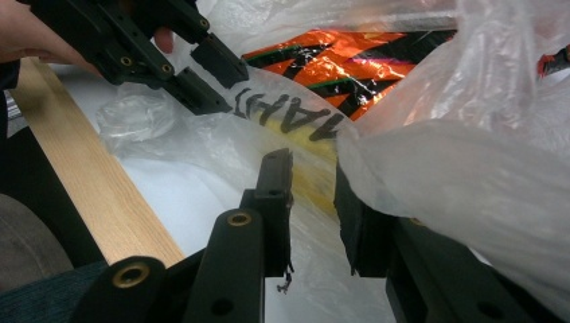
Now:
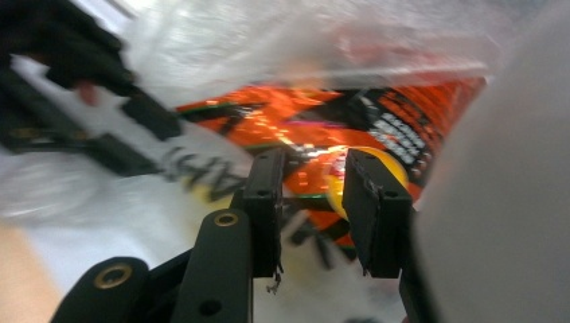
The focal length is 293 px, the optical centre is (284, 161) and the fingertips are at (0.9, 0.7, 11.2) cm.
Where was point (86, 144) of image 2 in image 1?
[171, 79]
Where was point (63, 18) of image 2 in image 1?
out of view
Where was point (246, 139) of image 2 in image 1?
[310, 79]
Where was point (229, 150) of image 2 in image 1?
[295, 89]
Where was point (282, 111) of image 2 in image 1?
[346, 51]
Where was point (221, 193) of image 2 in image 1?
[293, 124]
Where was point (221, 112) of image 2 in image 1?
[285, 55]
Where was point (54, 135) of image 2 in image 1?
[146, 67]
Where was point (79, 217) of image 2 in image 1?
[160, 151]
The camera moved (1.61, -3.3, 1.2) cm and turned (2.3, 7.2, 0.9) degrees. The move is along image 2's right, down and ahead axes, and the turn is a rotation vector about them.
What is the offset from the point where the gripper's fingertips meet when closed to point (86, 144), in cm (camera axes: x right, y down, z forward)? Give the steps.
In image 1: (171, 79)
Lens distortion: small
Without the rotation = (171, 79) rotated by (-2.3, -7.2, -0.9) degrees = (127, 89)
Disparity in y = 89 - 144 = -55 px
Pixels from centre = 89 - 161 = -72 px
Depth = (focal length × move down - pixels from centre × move ahead) / disparity = (293 × (-3.3) - (-72) × 1.2) / (-55) = (-966.9 - (-86.4)) / (-55) = -880.5 / (-55) = 16.0 cm
Right of the camera = (x - centre x) × depth / focal length = (86 - 284) × 16.0 / 293 = -10.8 cm
Down from the camera = (y - centre y) × depth / focal length = (144 - 161) × 16.0 / 293 = -0.9 cm
From the fingertips = (right, down, depth) - fingertips = (-10.8, -0.9, 16.0) - (0.9, 0.7, 11.2) = (-11.7, -1.6, 4.8) cm
Between the fingers? no
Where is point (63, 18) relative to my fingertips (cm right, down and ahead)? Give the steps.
In image 1: out of view, so can't triangulate
Depth by eye ≈ 16.5 cm
Right of the camera ≈ -12.6 cm
Down from the camera ≈ -8.1 cm
From the fingertips = (right, down, depth) - fingertips = (-12.6, -8.1, 16.5) - (0.9, 0.7, 11.2) = (-13.5, -8.8, 5.3) cm
Between the fingers? no
